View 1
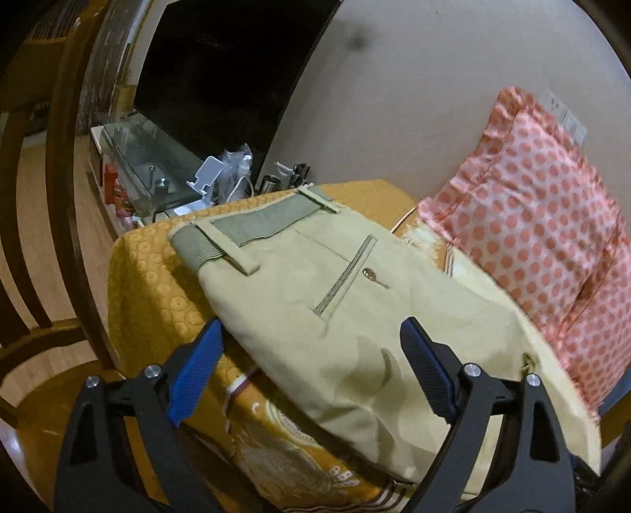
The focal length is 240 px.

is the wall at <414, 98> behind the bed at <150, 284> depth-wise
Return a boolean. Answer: true
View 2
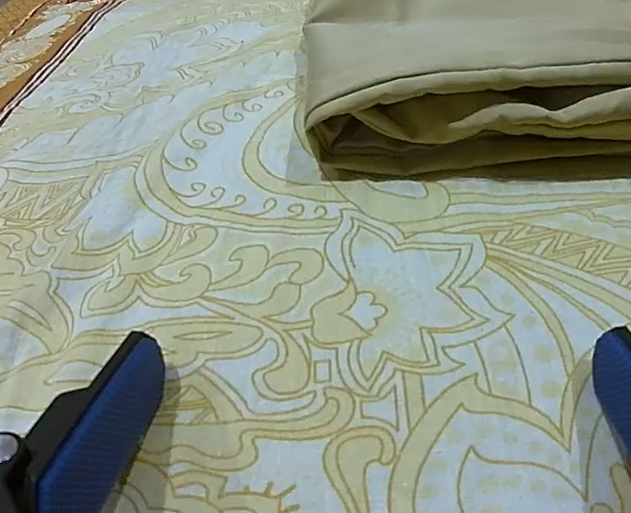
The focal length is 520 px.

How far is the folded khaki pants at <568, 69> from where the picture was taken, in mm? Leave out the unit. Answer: 143
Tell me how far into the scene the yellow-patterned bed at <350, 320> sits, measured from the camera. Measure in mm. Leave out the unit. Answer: 126
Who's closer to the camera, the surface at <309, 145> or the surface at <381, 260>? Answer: surface at <381, 260>
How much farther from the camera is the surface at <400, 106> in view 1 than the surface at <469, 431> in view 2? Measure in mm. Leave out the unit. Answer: 434
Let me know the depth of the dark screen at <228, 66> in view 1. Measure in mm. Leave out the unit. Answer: 544
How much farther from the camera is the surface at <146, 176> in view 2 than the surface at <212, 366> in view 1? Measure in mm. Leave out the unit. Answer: 83
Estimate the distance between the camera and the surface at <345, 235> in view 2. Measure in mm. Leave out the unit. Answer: 148
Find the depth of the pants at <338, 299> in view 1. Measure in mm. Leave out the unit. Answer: 146
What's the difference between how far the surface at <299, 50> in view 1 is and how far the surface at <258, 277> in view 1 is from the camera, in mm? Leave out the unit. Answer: 312
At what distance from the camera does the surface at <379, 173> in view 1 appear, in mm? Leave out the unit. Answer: 638
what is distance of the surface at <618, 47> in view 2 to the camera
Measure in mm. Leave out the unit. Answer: 147
